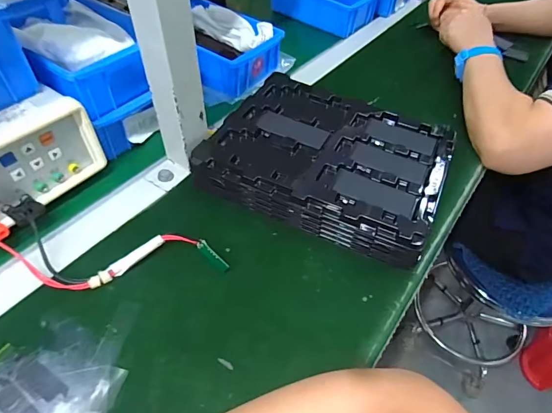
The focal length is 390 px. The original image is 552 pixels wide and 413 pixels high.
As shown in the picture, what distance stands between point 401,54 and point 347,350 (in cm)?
59.3

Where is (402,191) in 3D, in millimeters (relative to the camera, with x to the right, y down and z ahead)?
(145, -17, 428)

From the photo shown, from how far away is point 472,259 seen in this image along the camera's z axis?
793 millimetres

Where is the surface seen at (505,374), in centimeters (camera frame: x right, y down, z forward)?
(62.0, 45.7, 98.4)

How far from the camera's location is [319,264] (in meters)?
0.414

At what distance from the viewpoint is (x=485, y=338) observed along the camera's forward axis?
1040mm

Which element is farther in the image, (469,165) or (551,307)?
(551,307)

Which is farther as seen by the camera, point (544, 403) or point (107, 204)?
point (544, 403)

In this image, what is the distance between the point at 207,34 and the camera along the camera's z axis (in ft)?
2.163

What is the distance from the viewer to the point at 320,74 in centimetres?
66.4

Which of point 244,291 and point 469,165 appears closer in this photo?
point 244,291

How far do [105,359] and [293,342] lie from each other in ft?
0.542

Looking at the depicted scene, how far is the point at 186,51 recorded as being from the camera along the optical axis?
0.394 meters

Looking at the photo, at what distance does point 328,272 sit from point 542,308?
60.0 cm

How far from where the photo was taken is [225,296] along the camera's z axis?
0.381 meters

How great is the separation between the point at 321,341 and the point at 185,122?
277mm

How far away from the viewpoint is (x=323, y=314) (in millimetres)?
377

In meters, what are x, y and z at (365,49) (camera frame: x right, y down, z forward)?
(0.170, -0.295, 0.721)

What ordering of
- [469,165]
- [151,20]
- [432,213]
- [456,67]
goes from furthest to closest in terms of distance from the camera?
[456,67]
[469,165]
[432,213]
[151,20]

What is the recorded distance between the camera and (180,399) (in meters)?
0.322

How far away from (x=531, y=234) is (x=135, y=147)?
2.125 ft

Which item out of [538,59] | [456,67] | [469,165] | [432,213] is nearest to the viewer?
[432,213]

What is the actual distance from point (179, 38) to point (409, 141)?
0.965 feet
